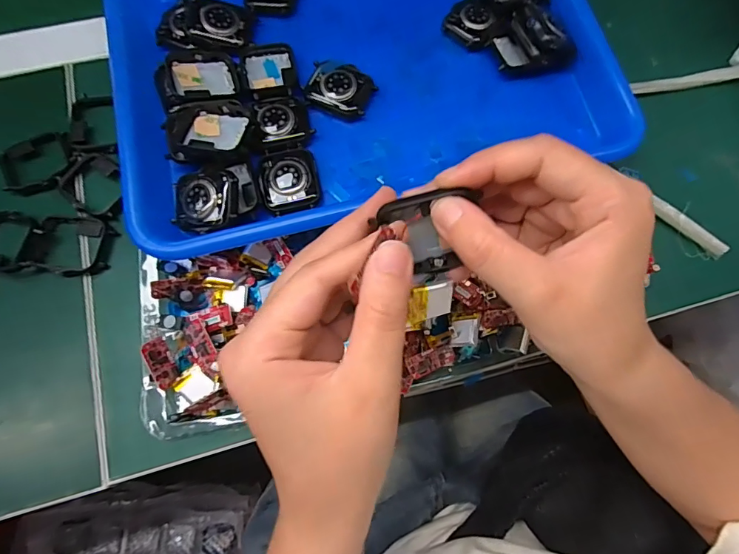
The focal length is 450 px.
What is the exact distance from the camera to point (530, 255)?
0.547 feet

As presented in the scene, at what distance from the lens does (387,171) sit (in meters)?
0.296

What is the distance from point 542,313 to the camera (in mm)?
169

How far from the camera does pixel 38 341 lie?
11.95 inches

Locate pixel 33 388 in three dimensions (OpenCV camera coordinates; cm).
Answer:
(-20.2, 6.7, 29.2)

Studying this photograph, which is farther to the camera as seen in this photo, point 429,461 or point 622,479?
point 429,461

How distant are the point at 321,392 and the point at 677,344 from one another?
0.712 m

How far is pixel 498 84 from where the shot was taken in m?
0.306

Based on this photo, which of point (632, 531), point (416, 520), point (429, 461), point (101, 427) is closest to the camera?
point (101, 427)

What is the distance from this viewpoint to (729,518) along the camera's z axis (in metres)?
0.254

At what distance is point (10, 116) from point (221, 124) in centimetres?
19.5

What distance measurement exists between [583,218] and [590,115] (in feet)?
0.580

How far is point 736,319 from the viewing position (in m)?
0.584

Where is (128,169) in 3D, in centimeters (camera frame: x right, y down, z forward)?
(-14.3, -6.6, 27.7)

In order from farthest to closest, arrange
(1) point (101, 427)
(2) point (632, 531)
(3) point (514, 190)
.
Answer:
(2) point (632, 531)
(1) point (101, 427)
(3) point (514, 190)

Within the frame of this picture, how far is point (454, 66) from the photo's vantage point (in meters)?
0.310

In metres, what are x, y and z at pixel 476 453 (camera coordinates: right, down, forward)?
(0.105, 0.168, 0.427)

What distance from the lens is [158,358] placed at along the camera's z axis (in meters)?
0.266

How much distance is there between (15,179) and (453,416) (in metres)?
0.398

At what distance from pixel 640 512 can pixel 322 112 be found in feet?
1.177

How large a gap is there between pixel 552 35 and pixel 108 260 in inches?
13.13

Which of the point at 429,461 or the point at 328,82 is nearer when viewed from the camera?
the point at 328,82
